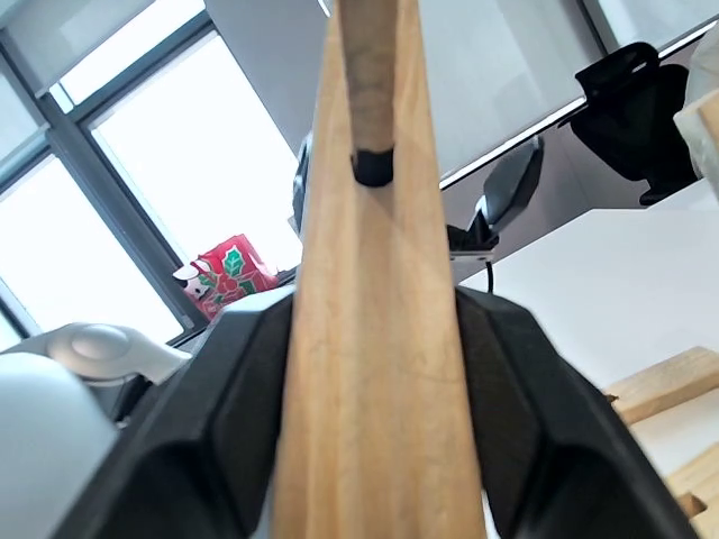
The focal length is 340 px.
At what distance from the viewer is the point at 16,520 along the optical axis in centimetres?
15.1

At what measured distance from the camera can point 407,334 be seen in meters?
0.08

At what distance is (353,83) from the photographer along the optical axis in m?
0.07

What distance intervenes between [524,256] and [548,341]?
82.1 cm

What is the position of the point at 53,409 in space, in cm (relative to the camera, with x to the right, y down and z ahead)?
(-17.4, 6.9, 18.9)

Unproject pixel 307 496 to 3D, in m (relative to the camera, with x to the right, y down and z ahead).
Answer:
(-0.011, 0.041, 0.067)

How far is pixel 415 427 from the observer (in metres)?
0.07

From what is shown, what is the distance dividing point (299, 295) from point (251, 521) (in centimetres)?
4.8

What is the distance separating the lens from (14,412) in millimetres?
173

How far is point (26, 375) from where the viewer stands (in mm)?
191

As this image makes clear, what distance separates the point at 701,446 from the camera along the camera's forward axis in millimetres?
226

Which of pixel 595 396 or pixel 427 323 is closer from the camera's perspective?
pixel 595 396

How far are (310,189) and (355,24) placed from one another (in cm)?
4.2

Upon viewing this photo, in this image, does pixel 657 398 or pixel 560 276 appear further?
pixel 560 276

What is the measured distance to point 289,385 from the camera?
0.250 feet

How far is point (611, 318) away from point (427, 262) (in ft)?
1.52

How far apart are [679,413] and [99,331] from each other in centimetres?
44.1

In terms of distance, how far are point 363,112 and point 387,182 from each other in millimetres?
21

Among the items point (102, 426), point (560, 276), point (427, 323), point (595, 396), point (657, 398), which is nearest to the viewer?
point (595, 396)

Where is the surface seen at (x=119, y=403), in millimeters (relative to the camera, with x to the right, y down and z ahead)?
(-170, 82, 238)

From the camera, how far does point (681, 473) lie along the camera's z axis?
21.5 cm

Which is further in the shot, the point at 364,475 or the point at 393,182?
the point at 393,182

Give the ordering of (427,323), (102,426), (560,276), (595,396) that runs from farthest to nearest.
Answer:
(560,276) > (102,426) > (427,323) > (595,396)
